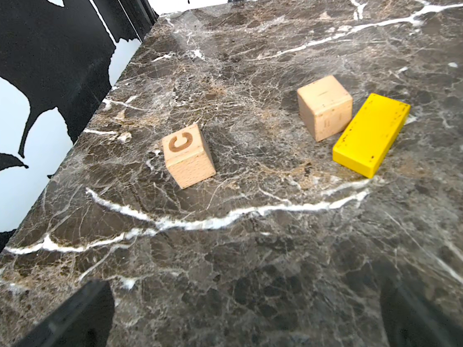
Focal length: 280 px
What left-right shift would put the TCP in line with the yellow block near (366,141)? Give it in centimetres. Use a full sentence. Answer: The lateral shift required before the jaws line up with the yellow block near (366,141) is 8 cm to the right.
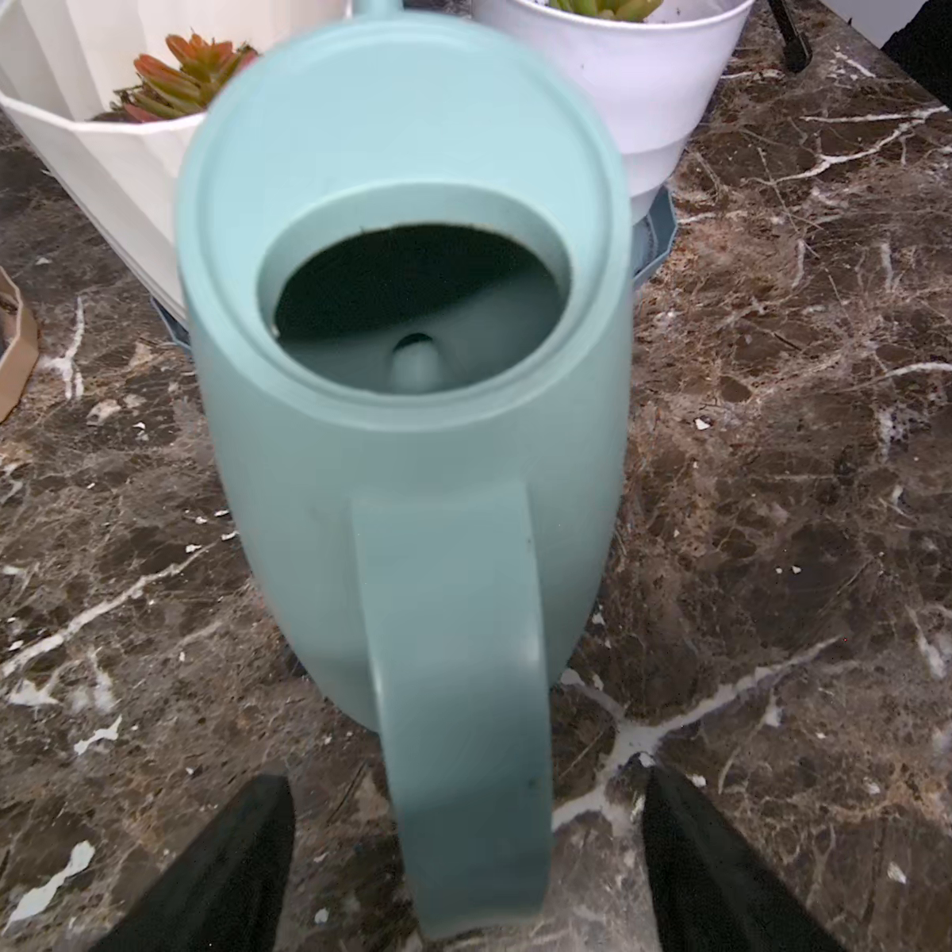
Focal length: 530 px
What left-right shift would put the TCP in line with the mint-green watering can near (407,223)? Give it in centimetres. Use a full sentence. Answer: The lateral shift required before the jaws line up with the mint-green watering can near (407,223) is 1 cm to the left.
